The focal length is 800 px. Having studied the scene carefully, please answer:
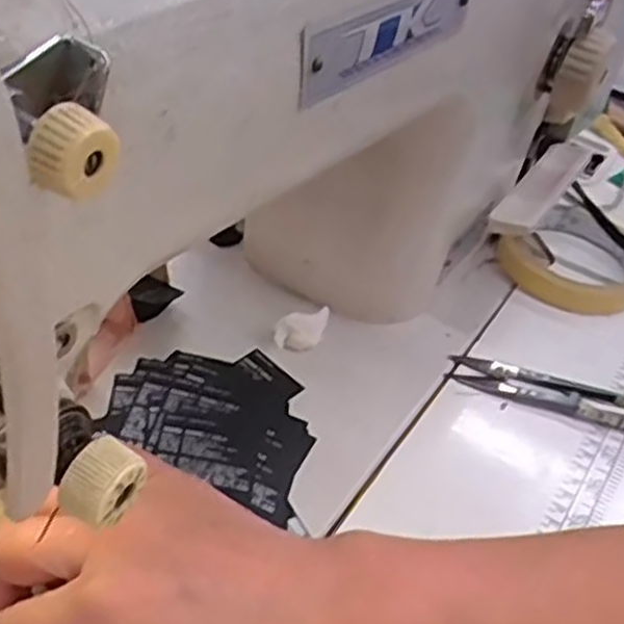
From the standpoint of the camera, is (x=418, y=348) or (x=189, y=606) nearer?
(x=189, y=606)

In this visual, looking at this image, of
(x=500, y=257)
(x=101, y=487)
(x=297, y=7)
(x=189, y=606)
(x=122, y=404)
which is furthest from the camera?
(x=500, y=257)

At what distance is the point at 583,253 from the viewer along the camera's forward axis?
520 mm

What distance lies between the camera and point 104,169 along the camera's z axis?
136 mm

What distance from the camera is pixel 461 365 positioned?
0.419 meters

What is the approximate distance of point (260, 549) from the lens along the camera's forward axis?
0.860ft

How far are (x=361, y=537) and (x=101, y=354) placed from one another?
167 mm

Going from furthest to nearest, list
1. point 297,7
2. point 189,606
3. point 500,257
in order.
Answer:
point 500,257 > point 189,606 > point 297,7

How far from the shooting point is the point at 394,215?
1.312ft

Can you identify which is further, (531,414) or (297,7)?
(531,414)

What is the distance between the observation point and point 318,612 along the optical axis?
250mm

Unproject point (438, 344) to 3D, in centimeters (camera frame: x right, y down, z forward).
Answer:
(6.8, 1.8, 43.4)

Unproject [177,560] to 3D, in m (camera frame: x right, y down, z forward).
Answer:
(-0.041, 0.076, 0.244)

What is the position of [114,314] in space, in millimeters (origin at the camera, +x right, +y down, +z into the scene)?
(-97, 1, 396)

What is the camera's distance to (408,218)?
405 millimetres

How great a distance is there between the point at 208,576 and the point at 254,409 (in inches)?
5.19

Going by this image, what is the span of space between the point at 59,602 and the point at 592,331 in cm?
33.5

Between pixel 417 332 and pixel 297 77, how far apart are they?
23.9 cm

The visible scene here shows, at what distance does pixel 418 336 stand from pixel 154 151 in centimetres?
27.7

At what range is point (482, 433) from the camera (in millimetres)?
388

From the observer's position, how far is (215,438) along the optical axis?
0.353 metres

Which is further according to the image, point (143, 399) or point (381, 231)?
point (381, 231)

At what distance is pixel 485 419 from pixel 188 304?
6.42 inches
